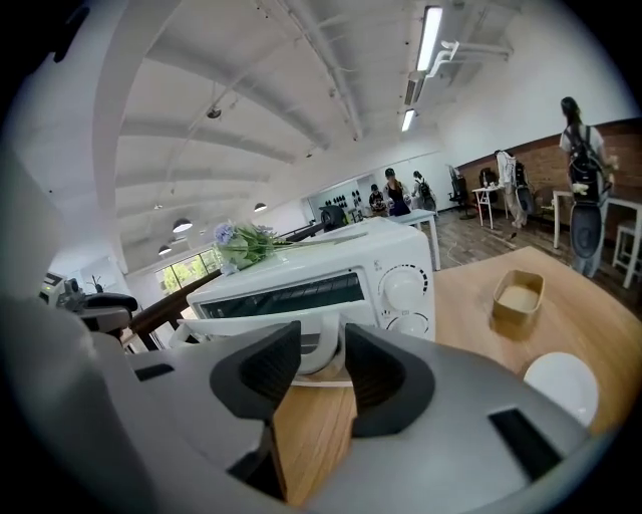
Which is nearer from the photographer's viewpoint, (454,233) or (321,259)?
(321,259)

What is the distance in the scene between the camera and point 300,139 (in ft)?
14.309

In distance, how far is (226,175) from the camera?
182.88 inches

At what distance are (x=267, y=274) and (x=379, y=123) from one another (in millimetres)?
6257

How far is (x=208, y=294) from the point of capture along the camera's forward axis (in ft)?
0.720

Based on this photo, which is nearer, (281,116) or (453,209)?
(281,116)

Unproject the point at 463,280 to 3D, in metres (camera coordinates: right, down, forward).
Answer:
(0.458, 0.094, 0.385)

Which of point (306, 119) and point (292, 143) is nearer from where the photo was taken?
point (306, 119)

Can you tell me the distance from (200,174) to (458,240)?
7.168 m

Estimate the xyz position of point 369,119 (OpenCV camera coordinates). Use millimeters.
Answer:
(1475, -4203, 3828)

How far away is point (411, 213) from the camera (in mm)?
2059

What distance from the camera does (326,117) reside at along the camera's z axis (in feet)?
11.349

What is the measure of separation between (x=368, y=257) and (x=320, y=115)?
191.83 inches

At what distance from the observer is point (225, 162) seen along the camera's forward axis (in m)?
3.934

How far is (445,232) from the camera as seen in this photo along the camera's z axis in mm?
3105

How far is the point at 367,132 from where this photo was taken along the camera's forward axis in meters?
4.640

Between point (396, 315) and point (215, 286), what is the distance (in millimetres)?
281
